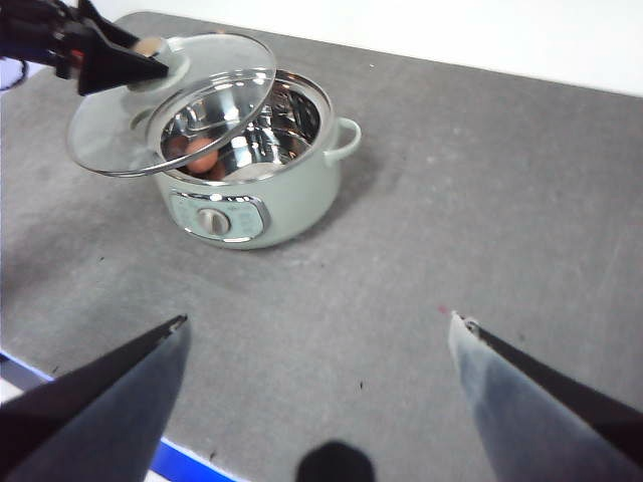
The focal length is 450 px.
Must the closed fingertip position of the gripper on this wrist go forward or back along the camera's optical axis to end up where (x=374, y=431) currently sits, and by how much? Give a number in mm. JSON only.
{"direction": "forward", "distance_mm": 315}

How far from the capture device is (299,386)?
1.585 ft

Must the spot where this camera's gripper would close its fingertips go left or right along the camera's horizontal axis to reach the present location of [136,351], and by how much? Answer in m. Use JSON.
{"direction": "left", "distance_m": 0.043}

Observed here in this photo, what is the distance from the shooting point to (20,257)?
24.42 inches

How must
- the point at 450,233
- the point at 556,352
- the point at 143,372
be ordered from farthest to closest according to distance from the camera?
the point at 450,233, the point at 556,352, the point at 143,372

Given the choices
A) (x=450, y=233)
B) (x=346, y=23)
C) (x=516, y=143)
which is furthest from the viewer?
(x=346, y=23)

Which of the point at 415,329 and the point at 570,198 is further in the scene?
the point at 570,198

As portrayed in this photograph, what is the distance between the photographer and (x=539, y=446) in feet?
0.30

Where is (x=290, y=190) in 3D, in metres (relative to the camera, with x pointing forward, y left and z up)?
(0.526, 0.045, 0.058)

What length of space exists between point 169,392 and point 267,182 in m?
0.41

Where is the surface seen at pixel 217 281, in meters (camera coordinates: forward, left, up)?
(0.576, 0.143, -0.054)

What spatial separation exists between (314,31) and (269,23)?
109 millimetres

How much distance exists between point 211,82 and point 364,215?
0.27 meters

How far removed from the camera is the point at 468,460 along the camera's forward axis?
427 millimetres

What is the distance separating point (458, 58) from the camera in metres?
0.84

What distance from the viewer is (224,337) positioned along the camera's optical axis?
52.6 cm

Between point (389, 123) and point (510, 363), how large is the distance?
27.13 inches

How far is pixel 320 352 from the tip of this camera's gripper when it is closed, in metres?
0.39

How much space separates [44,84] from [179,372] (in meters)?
0.99

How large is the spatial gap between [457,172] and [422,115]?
5.63 inches

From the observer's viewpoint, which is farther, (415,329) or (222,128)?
(222,128)

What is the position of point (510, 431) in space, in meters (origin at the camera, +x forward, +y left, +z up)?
(0.101, -0.040, -0.043)

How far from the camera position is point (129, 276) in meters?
0.59

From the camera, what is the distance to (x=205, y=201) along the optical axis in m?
0.51

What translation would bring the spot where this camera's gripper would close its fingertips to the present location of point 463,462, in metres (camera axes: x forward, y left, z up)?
(0.293, -0.126, -0.183)

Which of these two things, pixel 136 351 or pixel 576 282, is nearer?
pixel 136 351

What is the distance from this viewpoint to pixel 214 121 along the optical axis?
61.6 centimetres
